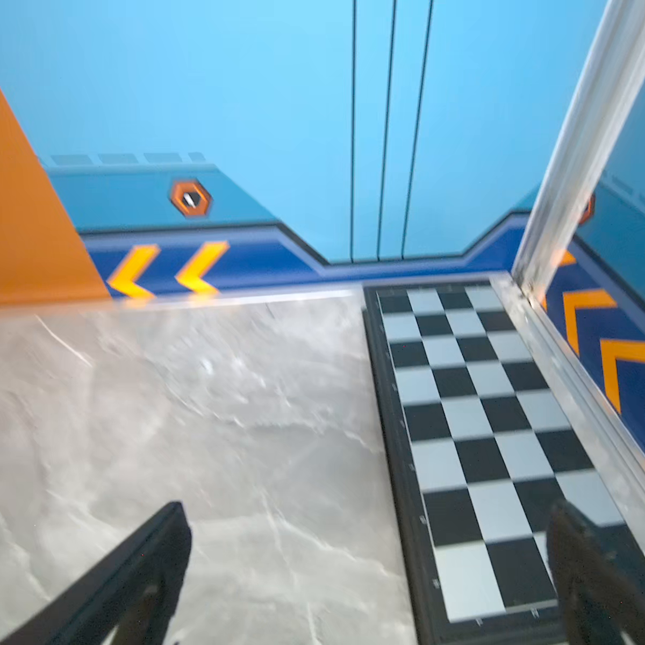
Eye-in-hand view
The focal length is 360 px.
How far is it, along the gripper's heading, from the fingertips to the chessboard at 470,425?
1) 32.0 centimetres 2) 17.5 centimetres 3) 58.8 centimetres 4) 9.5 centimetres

2

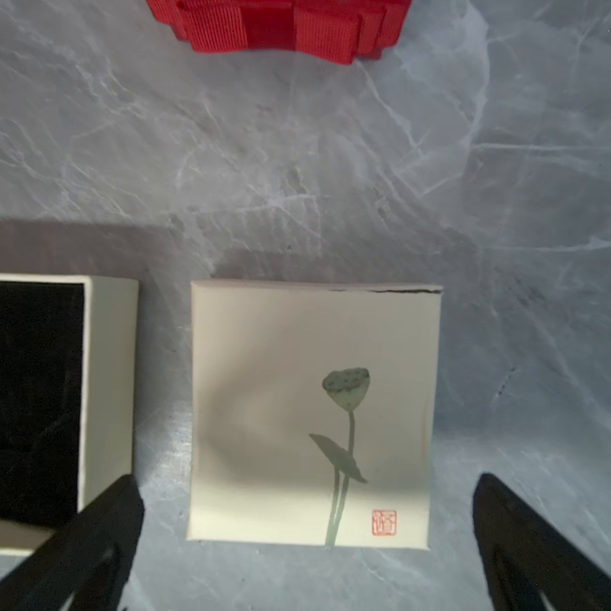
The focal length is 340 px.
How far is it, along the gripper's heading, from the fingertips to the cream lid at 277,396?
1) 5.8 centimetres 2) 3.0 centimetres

2

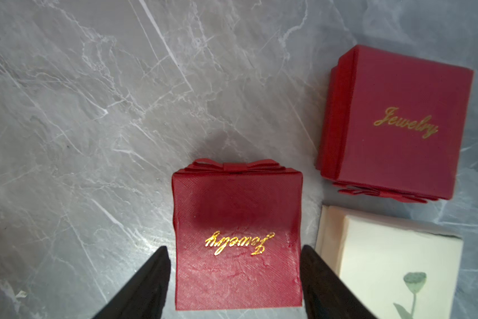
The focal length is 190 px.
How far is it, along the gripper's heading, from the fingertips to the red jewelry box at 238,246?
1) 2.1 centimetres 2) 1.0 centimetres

1

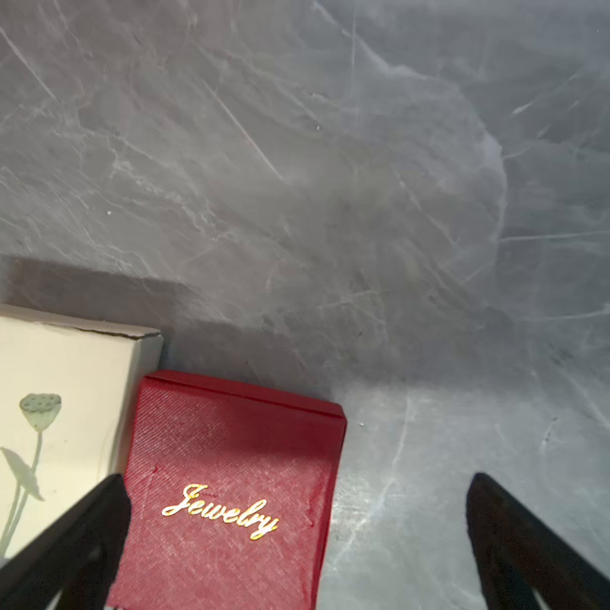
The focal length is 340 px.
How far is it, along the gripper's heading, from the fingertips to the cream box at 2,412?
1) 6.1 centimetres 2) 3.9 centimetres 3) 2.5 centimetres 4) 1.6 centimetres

2

